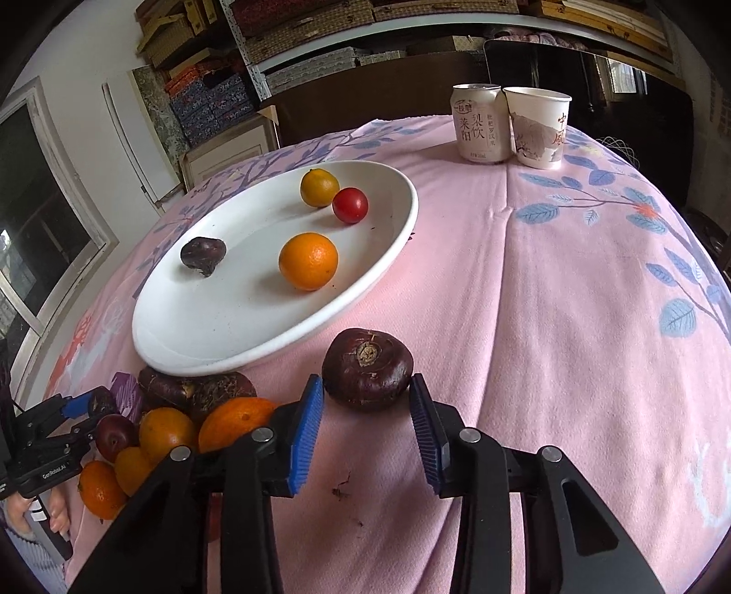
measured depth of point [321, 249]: 0.162 m
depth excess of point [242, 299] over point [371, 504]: 0.099 m
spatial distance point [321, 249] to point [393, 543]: 0.155 m
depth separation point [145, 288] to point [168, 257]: 0.036 m
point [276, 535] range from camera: 0.093 m
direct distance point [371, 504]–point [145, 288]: 0.259 m
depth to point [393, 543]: 0.082 m
